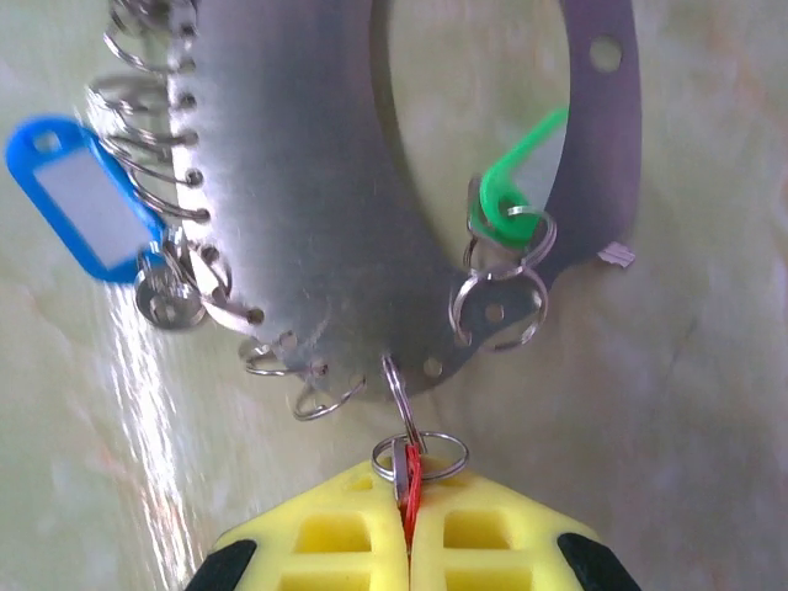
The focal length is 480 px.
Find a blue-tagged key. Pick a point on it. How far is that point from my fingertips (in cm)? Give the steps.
Where the fingertips would meet: at (406, 484), depth ≈ 9.3 cm
Blue-tagged key: at (80, 197), depth ≈ 12.4 cm
Forward = object depth - fingertip depth = 12.4 - 9.3 = 3.1 cm
Right of the fingertips ≈ -8.4 cm
Down from the fingertips ≈ -6.2 cm
Straight-line distance = √(forward² + right² + down²) = √(3.1² + (-8.4)² + (-6.2)²) = 10.9 cm
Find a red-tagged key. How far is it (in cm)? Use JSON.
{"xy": [411, 474], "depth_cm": 8.1}
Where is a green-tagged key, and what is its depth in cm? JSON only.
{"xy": [517, 172], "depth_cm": 13.7}
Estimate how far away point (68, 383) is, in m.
0.124
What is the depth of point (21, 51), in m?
0.123
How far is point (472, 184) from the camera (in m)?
0.136
